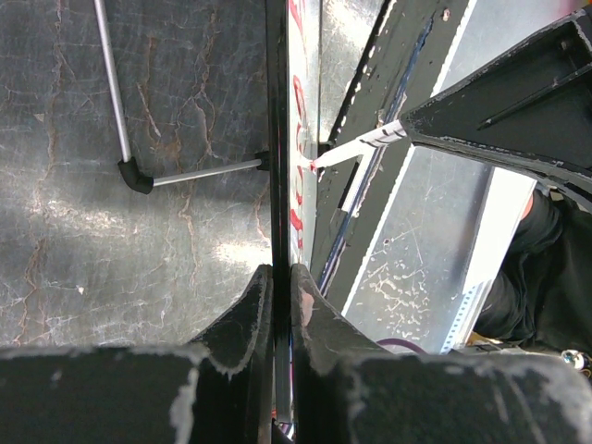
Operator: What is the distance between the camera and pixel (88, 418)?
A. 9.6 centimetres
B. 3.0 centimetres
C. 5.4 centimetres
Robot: B
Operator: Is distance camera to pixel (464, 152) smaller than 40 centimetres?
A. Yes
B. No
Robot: A
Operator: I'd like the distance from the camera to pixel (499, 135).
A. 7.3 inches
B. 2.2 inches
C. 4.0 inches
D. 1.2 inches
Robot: A
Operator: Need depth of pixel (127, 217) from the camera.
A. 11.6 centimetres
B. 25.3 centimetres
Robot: B
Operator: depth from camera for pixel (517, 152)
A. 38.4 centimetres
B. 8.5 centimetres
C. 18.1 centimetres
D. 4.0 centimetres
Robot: C
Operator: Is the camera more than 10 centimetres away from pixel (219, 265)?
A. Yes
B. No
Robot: A
